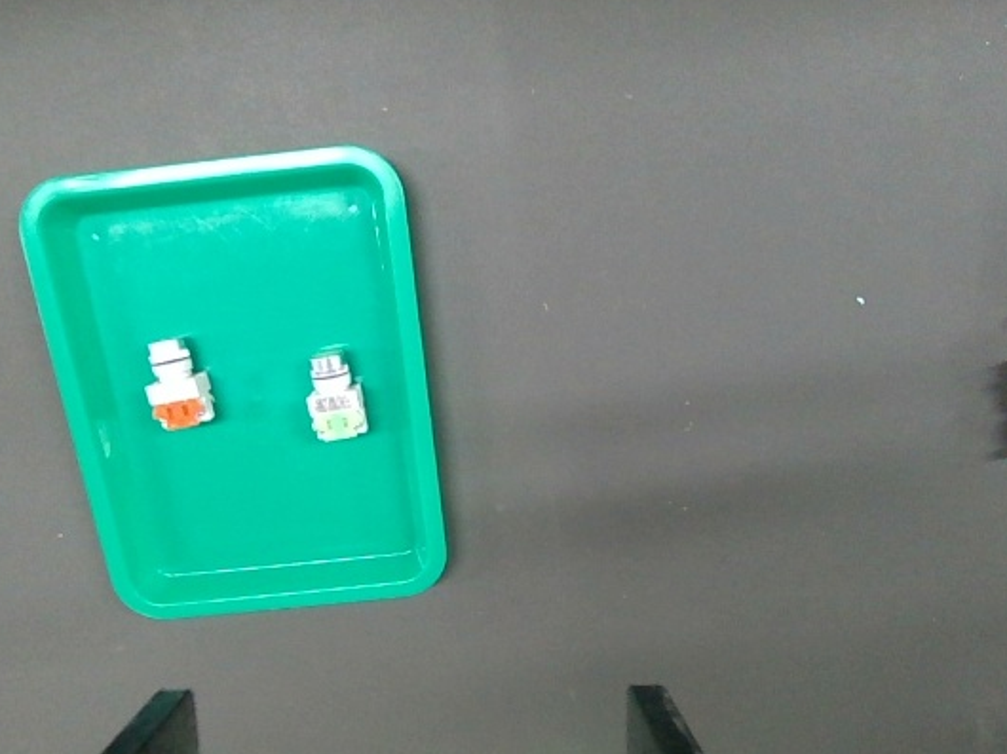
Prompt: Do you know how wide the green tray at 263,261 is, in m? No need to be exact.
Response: 0.26

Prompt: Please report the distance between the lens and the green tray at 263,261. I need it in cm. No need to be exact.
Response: 53

